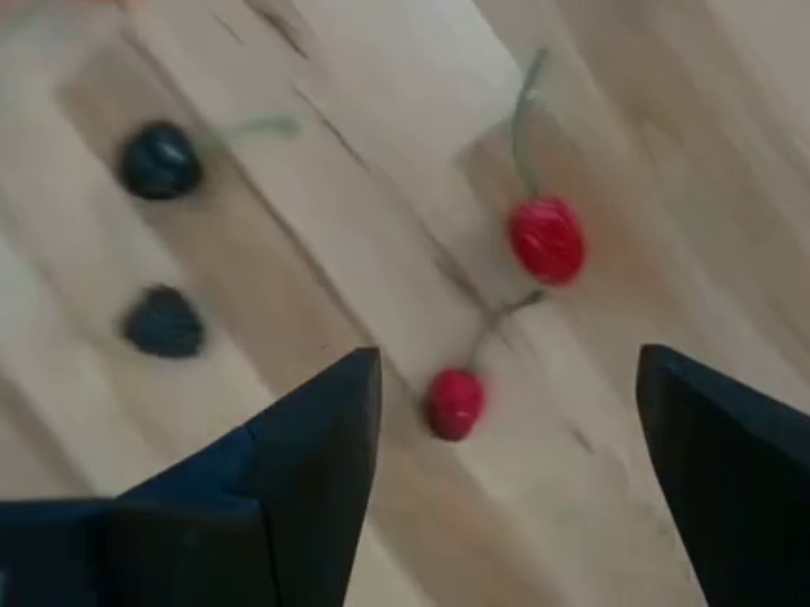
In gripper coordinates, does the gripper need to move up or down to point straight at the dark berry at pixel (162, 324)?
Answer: down
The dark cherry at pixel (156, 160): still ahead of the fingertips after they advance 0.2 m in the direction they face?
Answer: no
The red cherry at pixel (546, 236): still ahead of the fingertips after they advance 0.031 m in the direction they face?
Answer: yes
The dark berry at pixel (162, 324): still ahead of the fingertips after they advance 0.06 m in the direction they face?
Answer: yes
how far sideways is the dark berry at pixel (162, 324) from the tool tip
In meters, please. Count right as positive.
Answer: -0.106
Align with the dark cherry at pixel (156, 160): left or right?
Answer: left
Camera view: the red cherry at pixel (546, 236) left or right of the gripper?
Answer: right
